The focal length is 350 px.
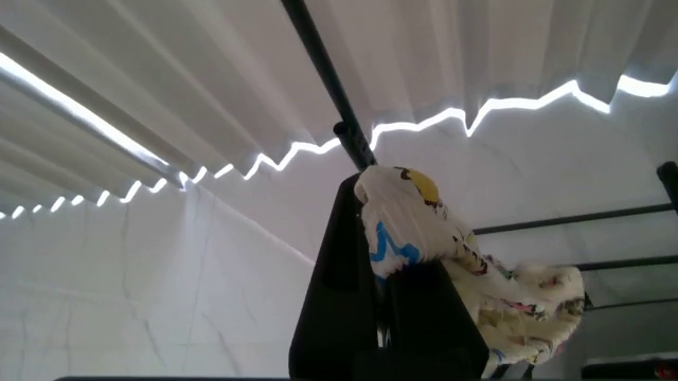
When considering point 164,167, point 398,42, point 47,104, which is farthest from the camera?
point 164,167

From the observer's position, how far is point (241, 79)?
109.9cm

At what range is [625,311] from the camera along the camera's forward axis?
889 millimetres

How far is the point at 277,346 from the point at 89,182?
1.261 m

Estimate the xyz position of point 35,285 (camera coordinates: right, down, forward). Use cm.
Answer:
(-148.6, 45.8, 167.0)

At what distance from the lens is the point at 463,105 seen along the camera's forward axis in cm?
118.0

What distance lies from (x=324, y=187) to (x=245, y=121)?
0.387 metres

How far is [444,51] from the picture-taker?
1.011 meters

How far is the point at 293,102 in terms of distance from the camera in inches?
46.68

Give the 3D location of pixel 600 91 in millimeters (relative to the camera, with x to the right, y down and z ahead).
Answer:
(848, -326, 1104)

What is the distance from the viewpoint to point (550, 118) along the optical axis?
115.8 cm

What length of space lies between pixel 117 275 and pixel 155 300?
0.276 meters

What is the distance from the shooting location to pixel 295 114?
124.8 cm

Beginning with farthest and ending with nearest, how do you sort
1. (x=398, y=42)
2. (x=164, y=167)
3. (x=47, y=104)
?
(x=164, y=167), (x=47, y=104), (x=398, y=42)

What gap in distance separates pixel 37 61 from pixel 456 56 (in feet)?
4.076

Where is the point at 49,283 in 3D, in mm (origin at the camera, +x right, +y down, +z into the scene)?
(-1396, 441, 1643)

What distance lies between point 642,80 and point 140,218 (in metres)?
2.032

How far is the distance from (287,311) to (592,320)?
0.900 meters

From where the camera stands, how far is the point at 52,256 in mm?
1715

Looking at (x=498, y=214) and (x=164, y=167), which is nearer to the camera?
(x=498, y=214)

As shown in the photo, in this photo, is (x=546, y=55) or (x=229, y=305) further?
(x=229, y=305)

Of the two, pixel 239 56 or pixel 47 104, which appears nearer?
pixel 239 56

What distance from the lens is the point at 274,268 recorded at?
128.0 cm
